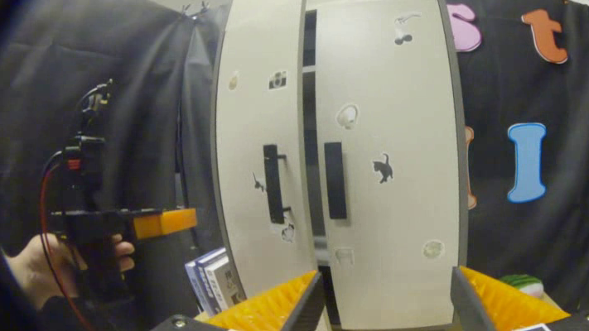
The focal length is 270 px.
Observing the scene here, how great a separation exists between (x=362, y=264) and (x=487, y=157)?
0.580 meters

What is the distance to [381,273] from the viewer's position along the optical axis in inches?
18.42

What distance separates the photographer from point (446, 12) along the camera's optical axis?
0.390m

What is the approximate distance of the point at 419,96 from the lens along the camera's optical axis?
0.420 meters

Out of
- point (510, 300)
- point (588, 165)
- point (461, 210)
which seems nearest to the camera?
point (510, 300)

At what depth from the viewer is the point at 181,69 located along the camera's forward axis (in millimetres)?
963

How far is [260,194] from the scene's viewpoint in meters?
0.536

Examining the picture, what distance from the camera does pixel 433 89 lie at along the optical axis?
0.409 meters

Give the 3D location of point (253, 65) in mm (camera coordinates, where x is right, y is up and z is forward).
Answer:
(-106, 245, 552)

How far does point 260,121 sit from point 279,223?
0.231m

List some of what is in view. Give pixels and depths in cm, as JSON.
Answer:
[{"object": "tall pale cabinet", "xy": [340, 157], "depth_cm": 47.1}]

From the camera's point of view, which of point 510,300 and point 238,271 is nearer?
point 510,300

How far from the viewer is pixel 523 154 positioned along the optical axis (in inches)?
24.55

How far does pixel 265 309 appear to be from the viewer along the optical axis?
0.358 feet

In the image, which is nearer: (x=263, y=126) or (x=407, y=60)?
(x=407, y=60)

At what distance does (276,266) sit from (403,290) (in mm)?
270

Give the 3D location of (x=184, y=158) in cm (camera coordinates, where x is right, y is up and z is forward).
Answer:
(-43.7, 2.9, 97.7)

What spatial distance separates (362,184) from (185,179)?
2.501 ft
